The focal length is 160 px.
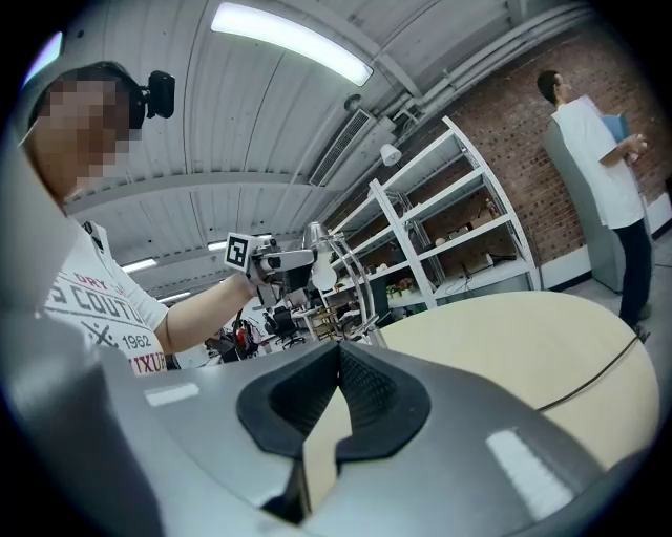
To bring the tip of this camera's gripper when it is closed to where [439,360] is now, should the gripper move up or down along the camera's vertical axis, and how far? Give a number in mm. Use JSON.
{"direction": "down", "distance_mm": 234}

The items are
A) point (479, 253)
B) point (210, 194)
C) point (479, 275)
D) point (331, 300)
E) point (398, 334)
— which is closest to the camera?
point (398, 334)

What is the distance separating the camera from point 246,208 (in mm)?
2357

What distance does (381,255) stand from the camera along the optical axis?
2.532m

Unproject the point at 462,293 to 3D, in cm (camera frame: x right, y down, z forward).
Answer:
(133.5, 29.8, 145.9)

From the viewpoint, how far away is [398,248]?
1630mm

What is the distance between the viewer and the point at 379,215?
235.3 centimetres

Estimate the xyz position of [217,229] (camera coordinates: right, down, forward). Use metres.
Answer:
(-2.262, -0.682, 2.468)

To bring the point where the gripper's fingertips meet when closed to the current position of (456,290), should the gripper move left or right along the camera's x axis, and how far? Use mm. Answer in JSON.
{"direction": "right", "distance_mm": 1052}

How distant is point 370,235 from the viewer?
2611 mm

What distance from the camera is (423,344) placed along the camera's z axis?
1.699 feet

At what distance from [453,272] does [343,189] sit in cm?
210.3

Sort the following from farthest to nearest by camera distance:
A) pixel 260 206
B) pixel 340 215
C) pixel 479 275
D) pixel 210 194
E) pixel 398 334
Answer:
1. pixel 340 215
2. pixel 260 206
3. pixel 210 194
4. pixel 479 275
5. pixel 398 334

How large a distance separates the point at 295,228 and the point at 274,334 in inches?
127.87

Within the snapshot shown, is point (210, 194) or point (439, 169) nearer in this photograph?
point (439, 169)

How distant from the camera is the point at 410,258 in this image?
4.899 ft

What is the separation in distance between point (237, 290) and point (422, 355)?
582 millimetres

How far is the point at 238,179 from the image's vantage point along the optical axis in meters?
1.610

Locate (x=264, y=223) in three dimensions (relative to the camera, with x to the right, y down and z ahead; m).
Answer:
(-1.573, -0.873, 3.040)

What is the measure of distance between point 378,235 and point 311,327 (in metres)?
2.997

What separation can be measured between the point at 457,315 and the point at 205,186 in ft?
8.129

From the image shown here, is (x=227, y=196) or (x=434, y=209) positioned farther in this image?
(x=227, y=196)

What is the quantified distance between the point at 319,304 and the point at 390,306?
2.627 m

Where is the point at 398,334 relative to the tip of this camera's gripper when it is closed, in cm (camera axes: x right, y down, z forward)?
(29.0, 27.7, 59.7)

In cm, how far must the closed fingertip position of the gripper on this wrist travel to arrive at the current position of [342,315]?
266.8

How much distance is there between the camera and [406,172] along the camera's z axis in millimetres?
1372
